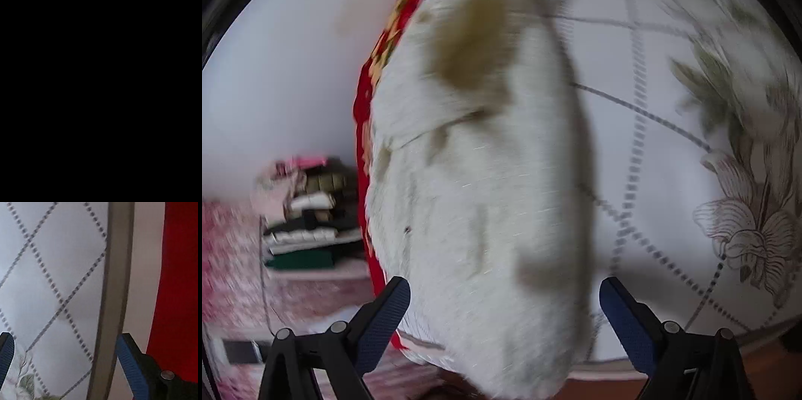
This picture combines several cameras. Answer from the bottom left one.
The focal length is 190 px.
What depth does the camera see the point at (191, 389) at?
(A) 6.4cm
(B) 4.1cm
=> A
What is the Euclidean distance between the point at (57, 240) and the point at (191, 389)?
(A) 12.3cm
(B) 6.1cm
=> A
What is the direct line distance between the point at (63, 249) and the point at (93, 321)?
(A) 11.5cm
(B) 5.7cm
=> B
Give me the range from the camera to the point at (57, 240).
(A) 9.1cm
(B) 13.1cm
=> B
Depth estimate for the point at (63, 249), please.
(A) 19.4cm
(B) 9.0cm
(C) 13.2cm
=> C
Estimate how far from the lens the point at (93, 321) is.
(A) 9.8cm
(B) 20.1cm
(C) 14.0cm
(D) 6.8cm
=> C
